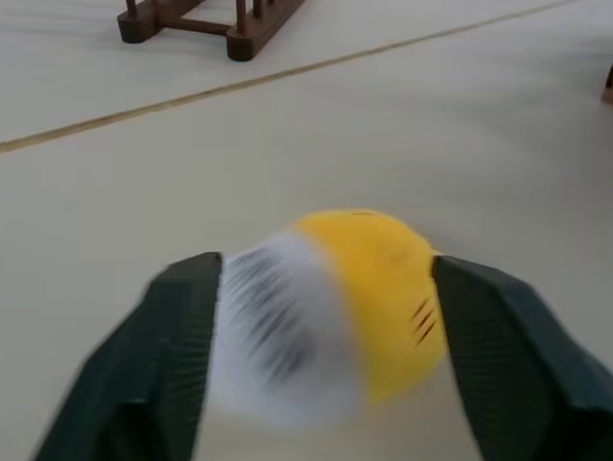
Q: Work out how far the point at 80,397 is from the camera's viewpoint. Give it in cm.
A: About 6cm.
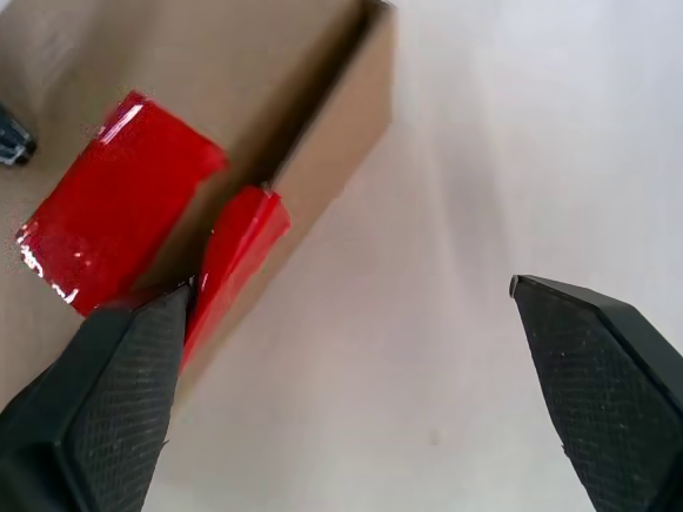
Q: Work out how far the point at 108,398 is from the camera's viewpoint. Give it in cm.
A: About 6cm.
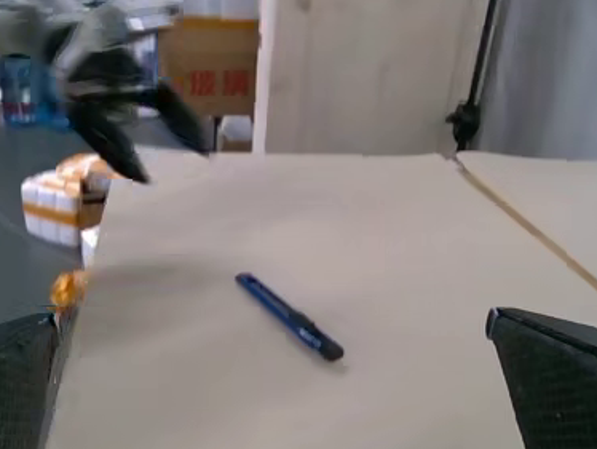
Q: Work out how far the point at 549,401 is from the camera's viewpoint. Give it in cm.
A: About 9cm.
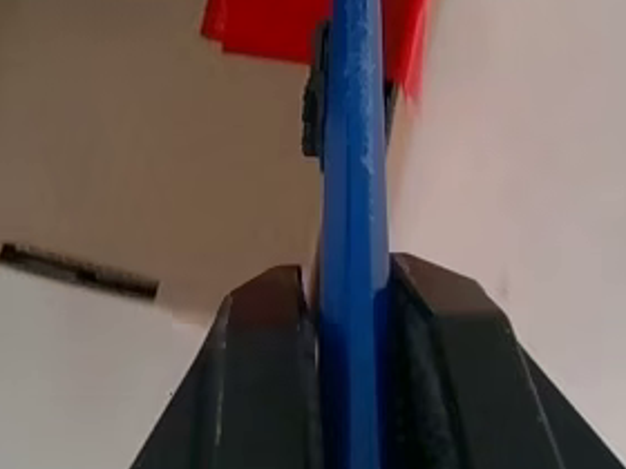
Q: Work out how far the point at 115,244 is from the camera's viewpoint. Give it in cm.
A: About 15cm.
